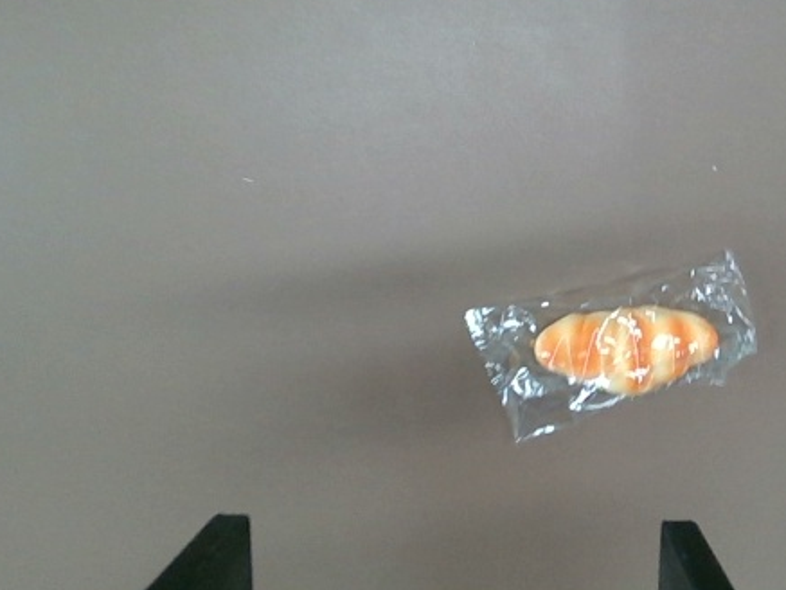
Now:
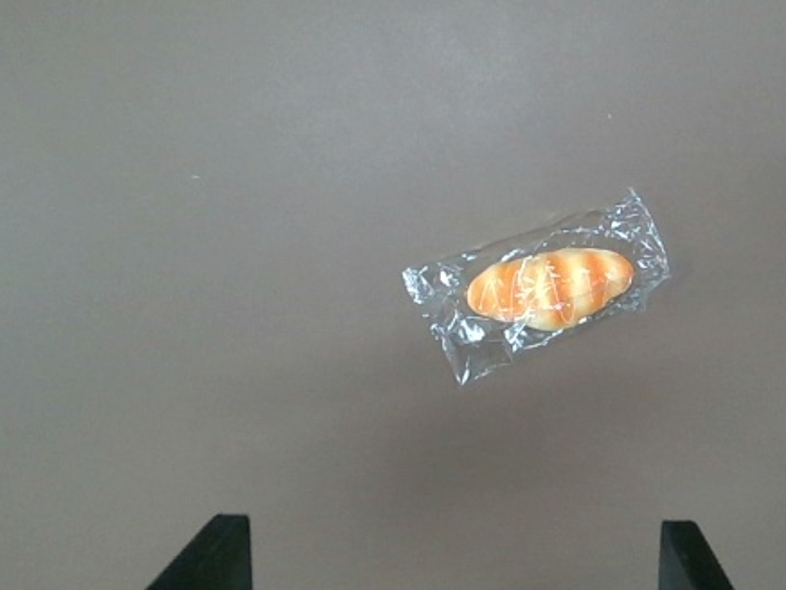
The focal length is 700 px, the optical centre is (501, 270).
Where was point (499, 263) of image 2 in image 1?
[575, 315]
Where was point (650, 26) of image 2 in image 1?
[775, 73]
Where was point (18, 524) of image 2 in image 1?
[4, 539]
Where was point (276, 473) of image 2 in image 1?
[299, 513]
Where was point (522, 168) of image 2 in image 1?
[613, 213]
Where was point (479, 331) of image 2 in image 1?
[544, 386]
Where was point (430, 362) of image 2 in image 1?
[483, 412]
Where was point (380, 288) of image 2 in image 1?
[437, 326]
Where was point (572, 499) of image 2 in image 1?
[616, 570]
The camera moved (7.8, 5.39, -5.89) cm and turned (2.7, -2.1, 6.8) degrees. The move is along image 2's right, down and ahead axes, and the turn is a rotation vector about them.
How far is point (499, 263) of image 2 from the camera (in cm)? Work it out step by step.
In image 1: (575, 315)
Lens distortion: small
Corrected for the turn = (575, 315) rotated by (-2.7, 2.1, -6.8) degrees = (608, 338)
Shift in x = 608 - 499 = 109 px
Pixels from centre = 608 - 501 = 107 px
Depth = (focal length * move right - pixels from centre * move ahead) / shift = (700 * 7.8 - 107 * (-5.89)) / 109 = (5460 - (-630.23)) / 109 = 6090.23 / 109 = 55.9 cm
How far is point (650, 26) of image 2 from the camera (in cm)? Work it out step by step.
In image 1: (775, 73)
Lens distortion: small
Corrected for the turn = (775, 73) rotated by (-2.7, 2.1, -6.8) degrees = (778, 73)
Shift in x = 778 - 650 = 128 px
Pixels from centre = 778 - 501 = 277 px
Depth = (focal length * move right - pixels from centre * move ahead) / shift = (700 * 7.8 - 277 * (-5.89)) / 128 = (5460 - (-1631.53)) / 128 = 7091.53 / 128 = 55.4 cm
